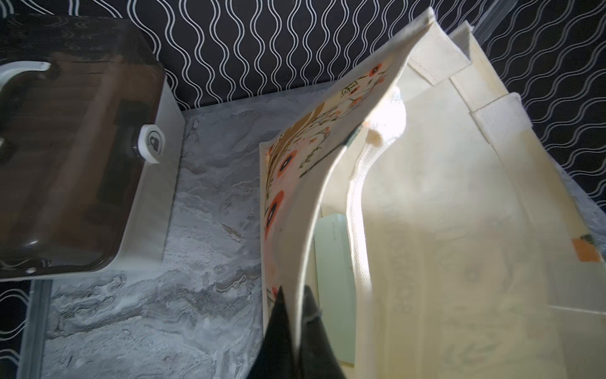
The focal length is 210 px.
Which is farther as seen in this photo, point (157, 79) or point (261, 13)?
point (261, 13)

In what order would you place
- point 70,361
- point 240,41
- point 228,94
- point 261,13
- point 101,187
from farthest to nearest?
point 228,94, point 240,41, point 261,13, point 70,361, point 101,187

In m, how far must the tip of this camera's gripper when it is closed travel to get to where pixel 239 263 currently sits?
0.322

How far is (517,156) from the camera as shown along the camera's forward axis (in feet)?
0.761

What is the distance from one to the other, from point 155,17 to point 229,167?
277 mm

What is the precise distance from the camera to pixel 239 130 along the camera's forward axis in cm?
50.5

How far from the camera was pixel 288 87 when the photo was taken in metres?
0.589

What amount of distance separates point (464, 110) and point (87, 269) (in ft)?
1.461

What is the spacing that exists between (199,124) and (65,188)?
319mm

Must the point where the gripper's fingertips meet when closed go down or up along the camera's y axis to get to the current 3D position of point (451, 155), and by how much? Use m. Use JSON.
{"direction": "up", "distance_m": 0.076}

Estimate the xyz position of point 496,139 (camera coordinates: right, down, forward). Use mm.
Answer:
(216, -40, 231)

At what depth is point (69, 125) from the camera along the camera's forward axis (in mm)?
237

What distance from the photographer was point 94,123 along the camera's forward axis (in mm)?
246

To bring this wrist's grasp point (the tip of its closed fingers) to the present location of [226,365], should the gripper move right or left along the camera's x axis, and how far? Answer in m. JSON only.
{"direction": "left", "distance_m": 0.109}

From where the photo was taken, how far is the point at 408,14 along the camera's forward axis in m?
0.541

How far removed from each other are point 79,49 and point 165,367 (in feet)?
1.436

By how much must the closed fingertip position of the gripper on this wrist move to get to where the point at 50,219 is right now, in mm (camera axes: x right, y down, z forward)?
(-232, -15, 102)

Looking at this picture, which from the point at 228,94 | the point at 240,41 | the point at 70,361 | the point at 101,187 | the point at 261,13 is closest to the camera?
the point at 101,187

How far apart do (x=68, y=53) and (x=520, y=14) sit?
0.989m

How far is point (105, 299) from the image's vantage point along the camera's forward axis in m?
0.342

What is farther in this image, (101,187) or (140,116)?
(140,116)

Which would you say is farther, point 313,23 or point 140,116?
point 313,23

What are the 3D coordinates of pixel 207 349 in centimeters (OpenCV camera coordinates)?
(-14.2, 24.7, 32.8)

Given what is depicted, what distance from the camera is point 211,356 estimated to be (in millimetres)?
325

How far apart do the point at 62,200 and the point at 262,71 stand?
0.442 m

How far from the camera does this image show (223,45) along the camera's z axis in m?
0.446

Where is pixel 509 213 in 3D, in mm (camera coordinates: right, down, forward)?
(256, 39, 256)
